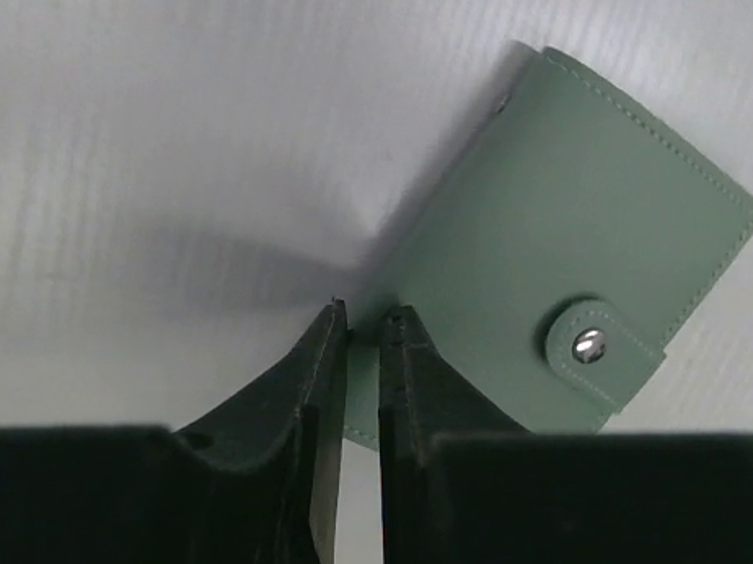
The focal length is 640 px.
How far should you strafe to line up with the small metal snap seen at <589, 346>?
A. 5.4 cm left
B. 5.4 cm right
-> B
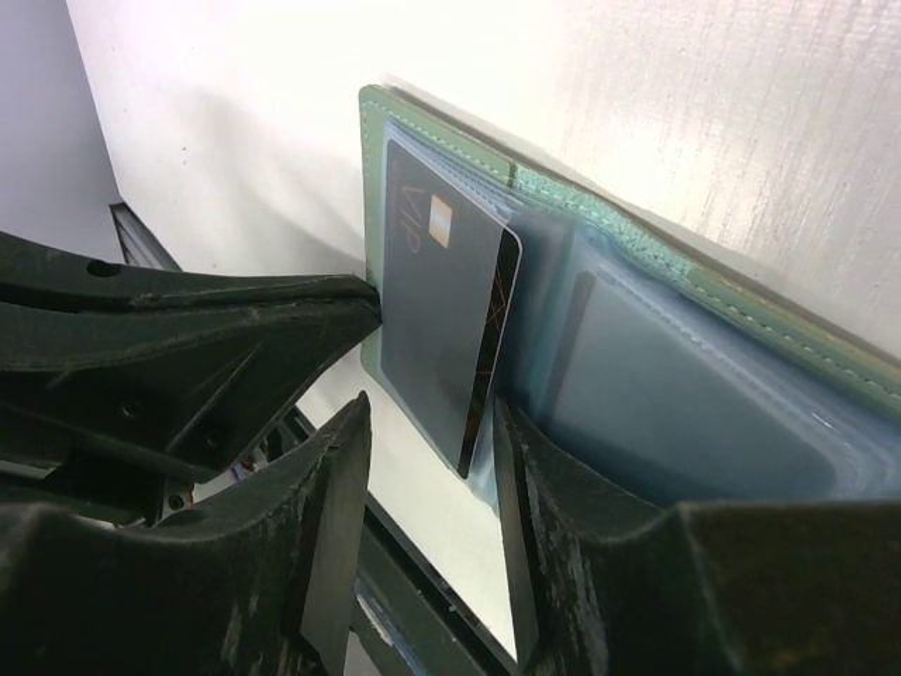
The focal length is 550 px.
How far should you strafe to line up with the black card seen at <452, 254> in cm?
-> 0.6 cm right
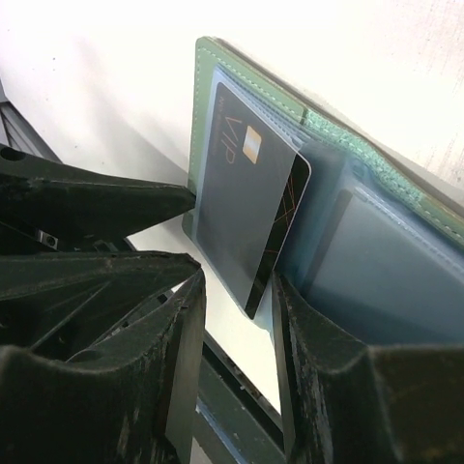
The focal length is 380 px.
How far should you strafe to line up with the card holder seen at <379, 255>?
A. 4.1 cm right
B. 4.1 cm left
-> A
